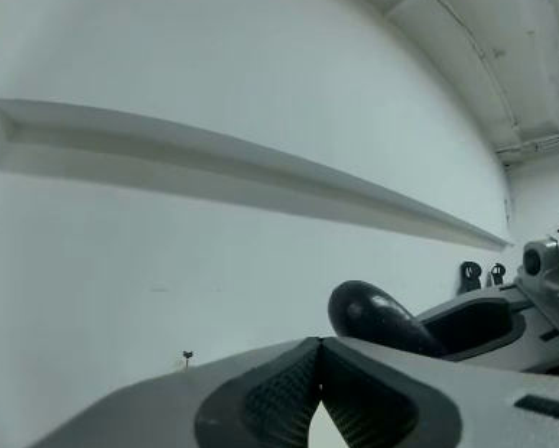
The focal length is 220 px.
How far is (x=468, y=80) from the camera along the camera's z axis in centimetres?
161.2

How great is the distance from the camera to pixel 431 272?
1256 millimetres

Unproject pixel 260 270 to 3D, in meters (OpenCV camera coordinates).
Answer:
(-0.068, 0.165, 0.764)

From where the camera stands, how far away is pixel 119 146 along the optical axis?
612mm

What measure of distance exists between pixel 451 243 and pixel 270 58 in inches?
71.08

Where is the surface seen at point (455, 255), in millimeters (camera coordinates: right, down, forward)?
(1480, 260, 1472)

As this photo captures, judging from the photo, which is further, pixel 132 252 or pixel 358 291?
pixel 132 252

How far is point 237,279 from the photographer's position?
726mm

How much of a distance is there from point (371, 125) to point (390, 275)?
2.585ft

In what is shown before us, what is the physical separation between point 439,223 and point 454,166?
48.8 cm

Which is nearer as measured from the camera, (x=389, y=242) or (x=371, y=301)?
(x=371, y=301)

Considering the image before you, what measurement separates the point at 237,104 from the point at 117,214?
48.7 cm

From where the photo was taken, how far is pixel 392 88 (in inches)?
42.83

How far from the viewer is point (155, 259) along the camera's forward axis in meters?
0.629

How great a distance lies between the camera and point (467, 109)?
195.4cm

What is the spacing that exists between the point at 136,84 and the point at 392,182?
40.91 inches

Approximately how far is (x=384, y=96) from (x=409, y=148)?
1.074 ft

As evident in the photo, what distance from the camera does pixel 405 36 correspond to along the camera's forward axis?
1397 millimetres

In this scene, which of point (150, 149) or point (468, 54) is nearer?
point (150, 149)

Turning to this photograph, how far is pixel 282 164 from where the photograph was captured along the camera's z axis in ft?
2.519

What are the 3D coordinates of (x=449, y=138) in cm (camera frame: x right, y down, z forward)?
(139.9, -74.9, 142.8)

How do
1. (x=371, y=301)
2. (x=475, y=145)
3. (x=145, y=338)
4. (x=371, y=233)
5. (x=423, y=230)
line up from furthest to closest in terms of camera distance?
(x=475, y=145) → (x=423, y=230) → (x=371, y=233) → (x=145, y=338) → (x=371, y=301)

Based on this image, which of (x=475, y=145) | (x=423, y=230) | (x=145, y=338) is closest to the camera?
(x=145, y=338)
